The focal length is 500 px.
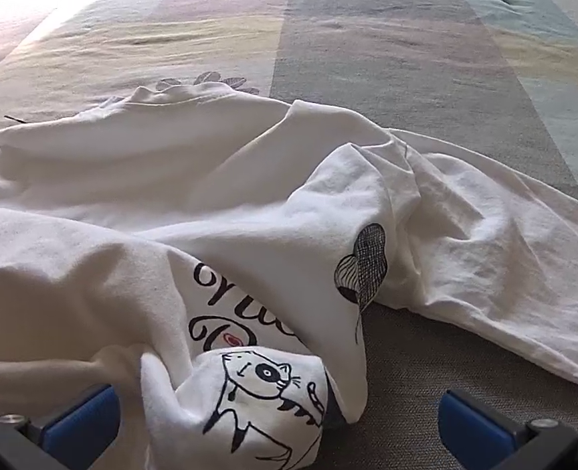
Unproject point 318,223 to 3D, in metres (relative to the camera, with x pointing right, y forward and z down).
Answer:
(0.013, 0.219, -0.005)

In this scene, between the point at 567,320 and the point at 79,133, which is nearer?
the point at 567,320

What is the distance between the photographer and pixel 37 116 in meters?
0.42

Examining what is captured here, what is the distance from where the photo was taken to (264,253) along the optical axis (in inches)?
8.38

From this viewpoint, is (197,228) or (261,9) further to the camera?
(261,9)

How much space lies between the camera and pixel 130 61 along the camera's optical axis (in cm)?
48.5

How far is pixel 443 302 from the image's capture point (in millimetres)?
243

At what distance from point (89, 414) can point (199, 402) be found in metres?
0.05

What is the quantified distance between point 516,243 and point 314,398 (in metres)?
0.18

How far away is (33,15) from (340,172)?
0.64 m

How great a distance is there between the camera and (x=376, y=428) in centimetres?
21.2

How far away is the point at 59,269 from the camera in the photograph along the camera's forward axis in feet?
0.61

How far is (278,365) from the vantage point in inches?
6.54

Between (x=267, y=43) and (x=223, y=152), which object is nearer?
(x=223, y=152)

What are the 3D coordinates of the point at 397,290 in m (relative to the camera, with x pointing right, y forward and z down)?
(0.055, 0.248, 0.028)

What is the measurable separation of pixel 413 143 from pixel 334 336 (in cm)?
19.4

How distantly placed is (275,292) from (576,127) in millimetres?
344

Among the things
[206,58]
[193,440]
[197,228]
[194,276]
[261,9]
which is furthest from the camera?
[261,9]

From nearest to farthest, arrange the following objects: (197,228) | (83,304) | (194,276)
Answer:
(83,304), (194,276), (197,228)

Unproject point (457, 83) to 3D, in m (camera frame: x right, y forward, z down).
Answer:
(0.158, 0.435, -0.144)

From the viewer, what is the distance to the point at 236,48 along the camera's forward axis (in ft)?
1.59

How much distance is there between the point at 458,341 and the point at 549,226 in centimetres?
11.6

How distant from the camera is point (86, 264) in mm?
190
